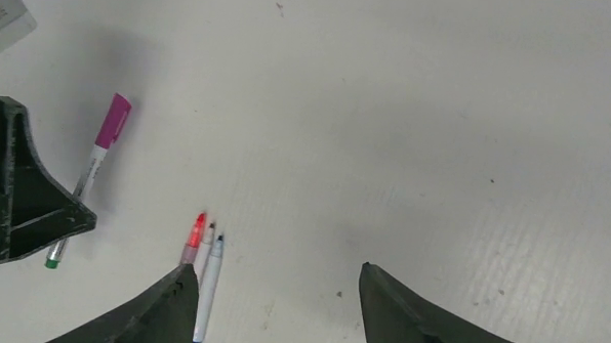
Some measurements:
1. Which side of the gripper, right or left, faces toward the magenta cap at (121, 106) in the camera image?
Left.
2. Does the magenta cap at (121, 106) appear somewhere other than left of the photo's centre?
No.
